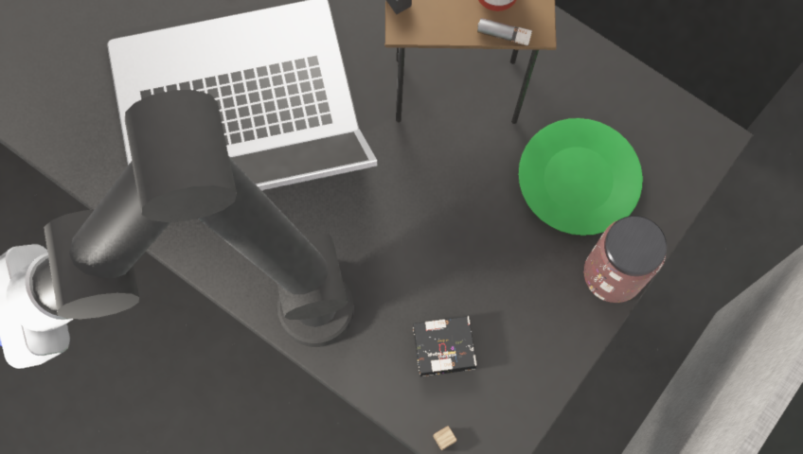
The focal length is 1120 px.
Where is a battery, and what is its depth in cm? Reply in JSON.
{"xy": [504, 31], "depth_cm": 137.1}
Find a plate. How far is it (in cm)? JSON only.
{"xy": [579, 176], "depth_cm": 161.3}
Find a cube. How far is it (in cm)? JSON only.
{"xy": [444, 438], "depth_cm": 148.0}
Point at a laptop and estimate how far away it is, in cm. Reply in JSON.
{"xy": [257, 88], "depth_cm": 163.4}
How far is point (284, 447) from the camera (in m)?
2.215
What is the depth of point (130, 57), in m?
1.646
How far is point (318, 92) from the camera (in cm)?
163.4
